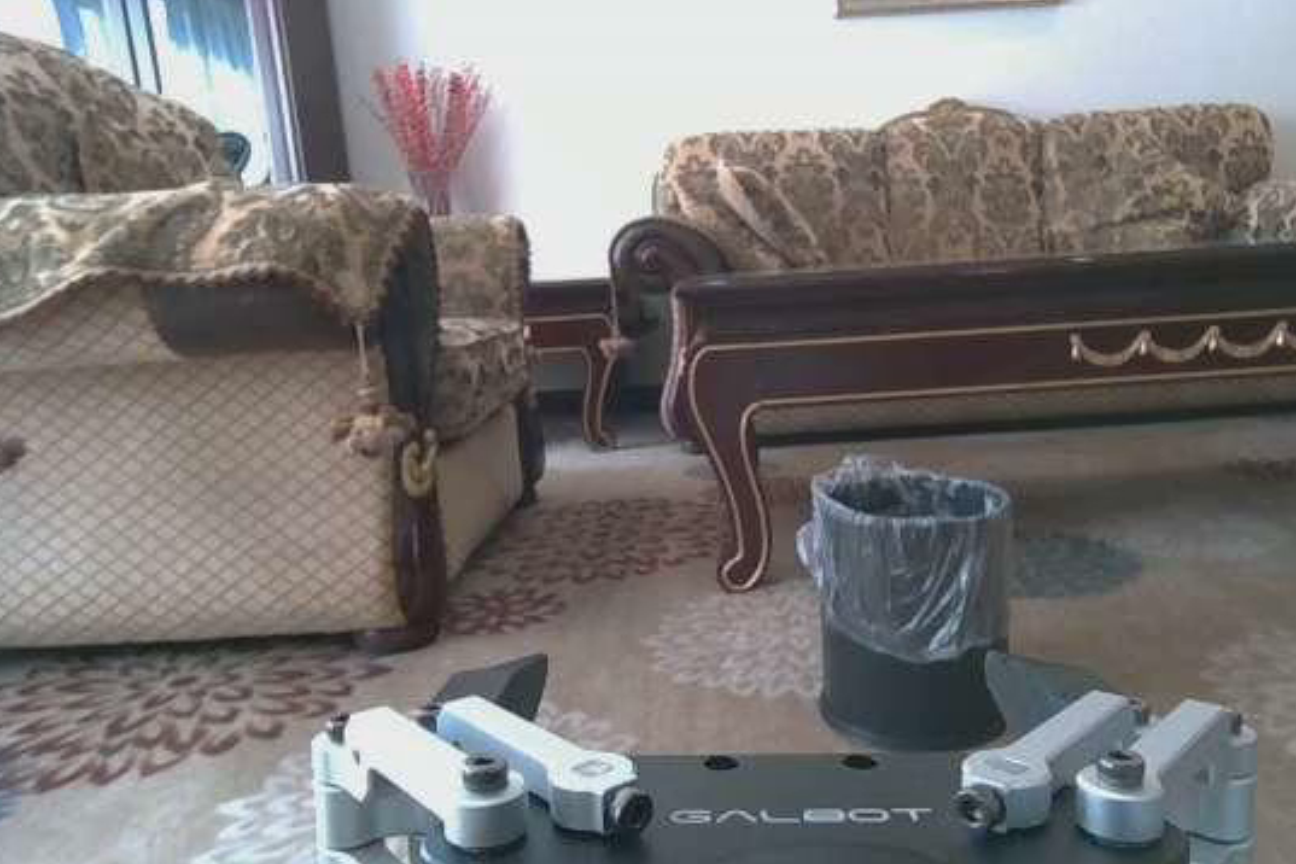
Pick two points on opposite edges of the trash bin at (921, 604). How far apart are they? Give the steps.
Real span ~ 19.7 cm
Endpoints: (821, 604), (1007, 604)
Span in the image = 1007 - 821 = 186 px
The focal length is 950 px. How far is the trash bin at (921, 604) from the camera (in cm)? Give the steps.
Distance = focal length * real span / span in the image = 950 * 19.7 / 186 = 100.6 cm
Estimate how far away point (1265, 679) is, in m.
1.138
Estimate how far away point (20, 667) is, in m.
1.397
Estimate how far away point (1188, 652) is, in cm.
122.8
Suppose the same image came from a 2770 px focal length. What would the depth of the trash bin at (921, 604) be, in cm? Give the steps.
Distance = focal length * real span / span in the image = 2770 * 19.7 / 186 = 293.4 cm
